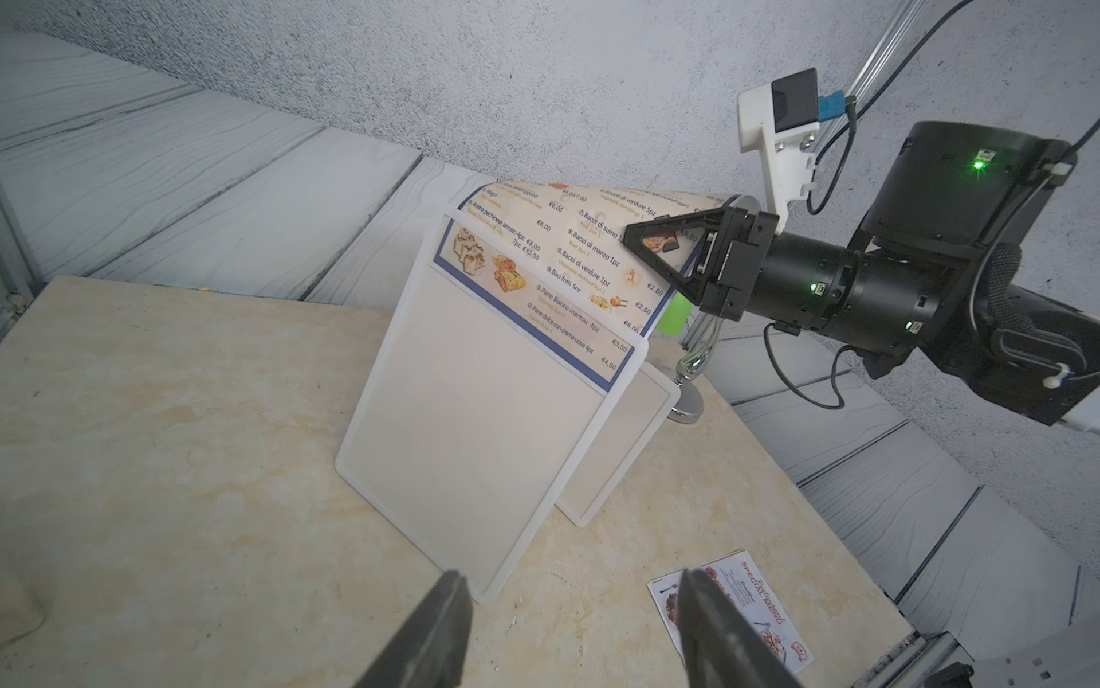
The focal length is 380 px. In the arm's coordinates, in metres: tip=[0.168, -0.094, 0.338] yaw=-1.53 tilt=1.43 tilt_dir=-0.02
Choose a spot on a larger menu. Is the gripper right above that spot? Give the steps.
Larger menu: at (565, 262)
Going straight down, the gripper lands: below the picture
Error right in the picture ~ 0.010 m
Error up in the picture ~ 0.248 m
Picture right, in the arm's axes = (cos(yaw), sin(yaw)) = (cos(-1.53), sin(-1.53)) = (0.041, -0.999)
Picture up, in the arm's axes = (-sin(yaw), cos(yaw)) = (0.999, 0.041)
Move = error right * picture right + error up * picture up = 0.010 * (0.041, -0.999) + 0.248 * (0.999, 0.041) = (0.248, 0.000) m
Target = tip + move = (0.168, -0.094) + (0.248, 0.000) = (0.416, -0.094) m
Length of the move = sqrt(0.248**2 + 0.000**2) = 0.248 m
Lined up (within 0.02 m)? 0.248 >= 0.02, so no
